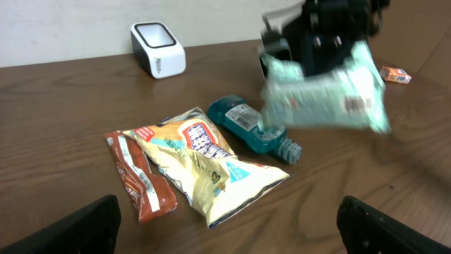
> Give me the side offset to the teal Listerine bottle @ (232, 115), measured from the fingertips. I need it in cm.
1.0 cm to the right.
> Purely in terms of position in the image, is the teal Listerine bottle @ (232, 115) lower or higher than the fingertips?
Higher.
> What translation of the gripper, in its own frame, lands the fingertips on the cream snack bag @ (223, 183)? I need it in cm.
0.4 cm to the left, 8.9 cm down, 12.3 cm forward.
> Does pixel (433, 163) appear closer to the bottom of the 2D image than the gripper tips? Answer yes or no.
No.
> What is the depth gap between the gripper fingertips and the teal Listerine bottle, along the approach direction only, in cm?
28.8 cm.
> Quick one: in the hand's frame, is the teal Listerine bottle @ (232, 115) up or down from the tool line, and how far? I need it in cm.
8.1 cm down.
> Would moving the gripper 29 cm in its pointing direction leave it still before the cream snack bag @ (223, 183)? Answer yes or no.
No.
